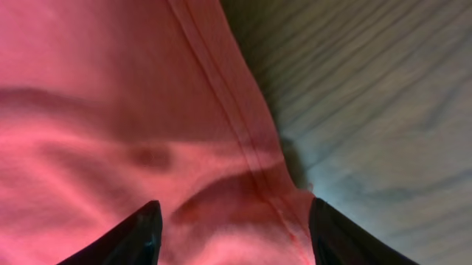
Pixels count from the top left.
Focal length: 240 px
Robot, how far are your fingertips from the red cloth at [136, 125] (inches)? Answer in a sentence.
Right now, the red cloth at [136, 125] is 2.4 in from the gripper tips.
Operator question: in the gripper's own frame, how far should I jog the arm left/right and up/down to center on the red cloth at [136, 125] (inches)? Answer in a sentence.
The in-plane displacement from the gripper axis to the red cloth at [136, 125] amounts to 1.8 in left and 1.1 in up.
